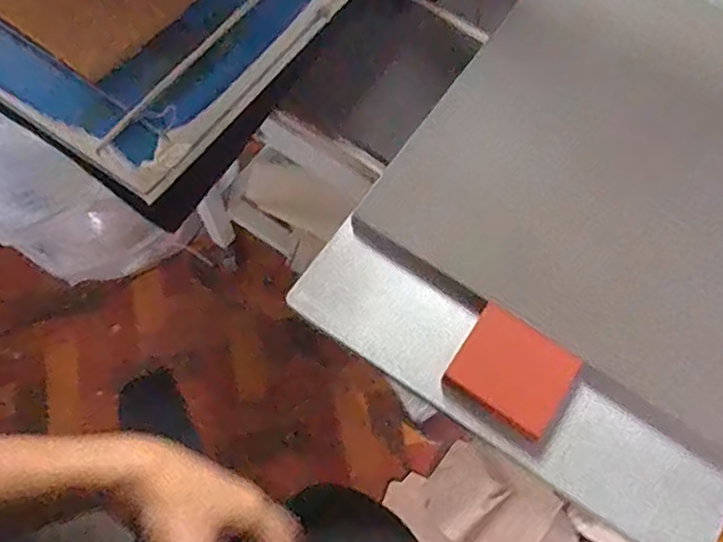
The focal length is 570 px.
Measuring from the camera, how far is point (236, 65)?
1.783 feet

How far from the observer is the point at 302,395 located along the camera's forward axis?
1465 millimetres

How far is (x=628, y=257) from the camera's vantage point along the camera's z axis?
615 mm

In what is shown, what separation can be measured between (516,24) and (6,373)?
143.5 cm

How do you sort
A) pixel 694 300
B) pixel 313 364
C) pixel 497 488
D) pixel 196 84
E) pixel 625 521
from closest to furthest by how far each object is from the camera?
pixel 625 521 → pixel 196 84 → pixel 694 300 → pixel 497 488 → pixel 313 364

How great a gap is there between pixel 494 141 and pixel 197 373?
1115 millimetres

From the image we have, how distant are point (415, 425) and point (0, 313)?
114.2 cm

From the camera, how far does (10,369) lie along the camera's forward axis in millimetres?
1437

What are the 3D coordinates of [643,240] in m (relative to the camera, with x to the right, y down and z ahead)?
(0.306, -0.033, 0.621)

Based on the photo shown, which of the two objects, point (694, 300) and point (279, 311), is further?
point (279, 311)

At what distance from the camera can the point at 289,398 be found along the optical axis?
1468 mm

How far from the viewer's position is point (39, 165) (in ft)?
3.08

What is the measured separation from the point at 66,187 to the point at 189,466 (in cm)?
70.8

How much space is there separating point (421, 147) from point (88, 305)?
123.2 cm

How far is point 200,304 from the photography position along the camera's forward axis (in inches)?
58.41

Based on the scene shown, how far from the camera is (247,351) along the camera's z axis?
1497 mm

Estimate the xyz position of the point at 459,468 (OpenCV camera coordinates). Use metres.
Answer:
(0.231, 0.465, 1.342)

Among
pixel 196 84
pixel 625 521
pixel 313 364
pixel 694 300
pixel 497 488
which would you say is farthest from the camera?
pixel 313 364

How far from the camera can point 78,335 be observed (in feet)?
4.86

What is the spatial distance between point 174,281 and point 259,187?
0.45m

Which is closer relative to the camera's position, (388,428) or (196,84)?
(196,84)

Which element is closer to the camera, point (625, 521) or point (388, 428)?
point (625, 521)

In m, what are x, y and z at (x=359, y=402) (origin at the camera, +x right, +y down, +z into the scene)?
(-0.006, 0.329, 1.427)
